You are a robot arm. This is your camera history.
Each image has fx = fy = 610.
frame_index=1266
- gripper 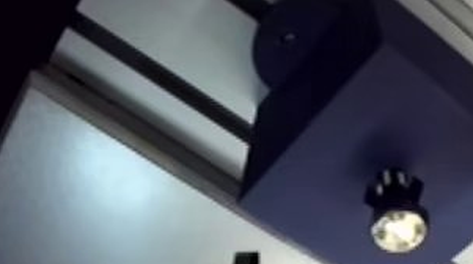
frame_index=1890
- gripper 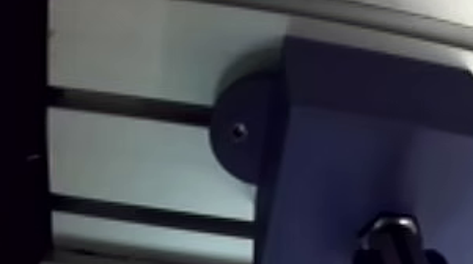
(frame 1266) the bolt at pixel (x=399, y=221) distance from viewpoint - 17.3 cm
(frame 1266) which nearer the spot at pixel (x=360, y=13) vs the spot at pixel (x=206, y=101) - The spot at pixel (x=360, y=13)
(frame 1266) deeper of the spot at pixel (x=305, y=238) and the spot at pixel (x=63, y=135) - The spot at pixel (x=63, y=135)
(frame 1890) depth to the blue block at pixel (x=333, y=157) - 16.5 cm
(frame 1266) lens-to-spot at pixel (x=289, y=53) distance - 23.5 cm
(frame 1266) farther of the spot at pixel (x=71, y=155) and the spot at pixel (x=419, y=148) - The spot at pixel (x=71, y=155)
